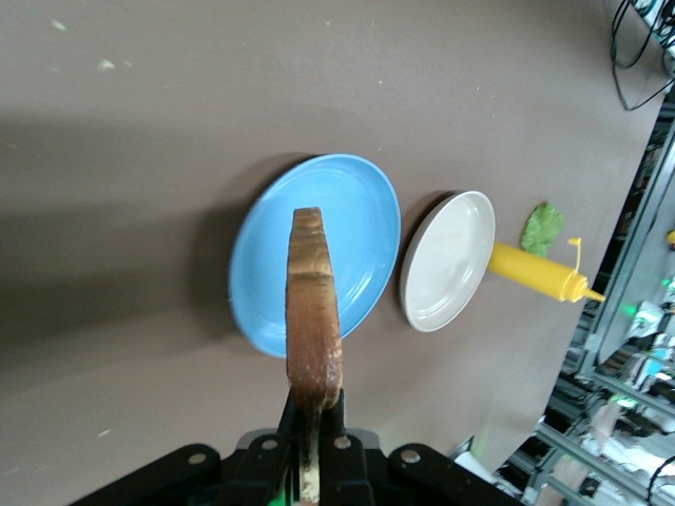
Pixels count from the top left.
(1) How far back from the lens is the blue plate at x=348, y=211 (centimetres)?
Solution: 41.2 cm.
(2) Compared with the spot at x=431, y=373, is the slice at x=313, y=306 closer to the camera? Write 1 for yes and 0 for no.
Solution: 1
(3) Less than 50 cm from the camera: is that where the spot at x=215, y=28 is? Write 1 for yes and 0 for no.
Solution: 1
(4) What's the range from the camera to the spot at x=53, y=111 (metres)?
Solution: 0.231 m.
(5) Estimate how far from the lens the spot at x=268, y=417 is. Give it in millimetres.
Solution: 445 mm.
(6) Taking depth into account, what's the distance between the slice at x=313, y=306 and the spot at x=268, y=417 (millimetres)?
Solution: 343 mm.
